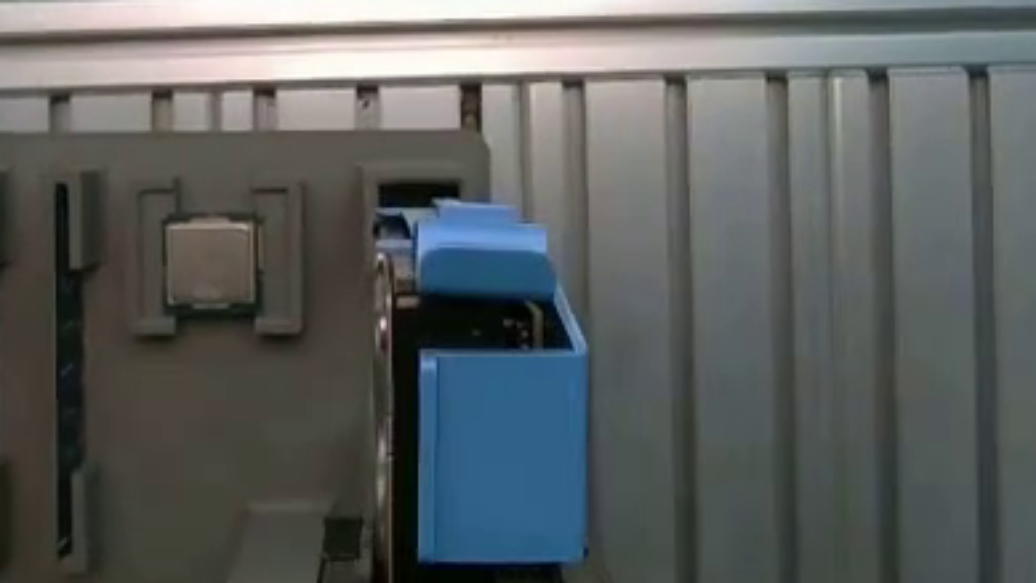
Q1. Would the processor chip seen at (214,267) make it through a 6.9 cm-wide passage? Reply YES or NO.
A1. YES

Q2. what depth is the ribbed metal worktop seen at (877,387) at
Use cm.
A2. The depth is 41.2 cm.

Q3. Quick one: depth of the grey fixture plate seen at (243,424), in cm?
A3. It's roughly 40.2 cm from the lens.

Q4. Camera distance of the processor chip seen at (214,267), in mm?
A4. The depth is 390 mm.

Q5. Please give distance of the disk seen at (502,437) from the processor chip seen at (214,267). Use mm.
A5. About 287 mm apart.

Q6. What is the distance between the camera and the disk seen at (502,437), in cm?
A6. 11.4 cm from the camera.

